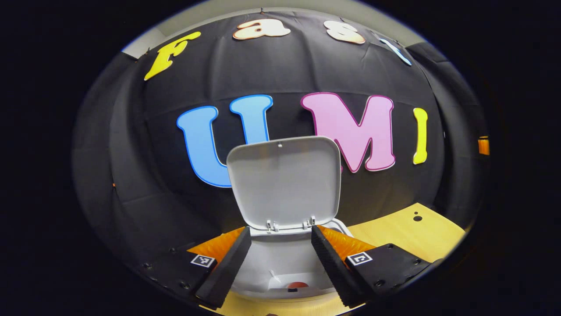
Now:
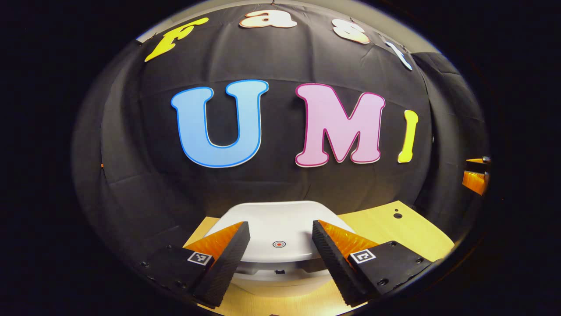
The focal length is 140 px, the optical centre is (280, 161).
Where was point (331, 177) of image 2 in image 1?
[348, 188]
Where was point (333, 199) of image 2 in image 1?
[352, 210]
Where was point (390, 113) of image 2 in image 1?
[400, 114]
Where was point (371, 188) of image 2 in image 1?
[389, 194]
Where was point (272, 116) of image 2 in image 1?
[280, 131]
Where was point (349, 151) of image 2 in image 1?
[362, 160]
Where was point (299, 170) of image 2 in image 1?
hidden
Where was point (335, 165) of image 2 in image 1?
[350, 176]
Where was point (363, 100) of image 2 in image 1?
[371, 104]
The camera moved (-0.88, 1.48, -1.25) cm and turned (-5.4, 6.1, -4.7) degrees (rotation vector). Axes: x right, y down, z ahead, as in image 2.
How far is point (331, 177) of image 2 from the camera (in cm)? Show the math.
Match in image 1: (348, 188)
Lens distortion: too large to triangulate
Depth ≈ 50.9 cm
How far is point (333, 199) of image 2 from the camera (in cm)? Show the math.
Match in image 1: (352, 210)
Lens distortion: too large to triangulate
Depth ≈ 56.6 cm
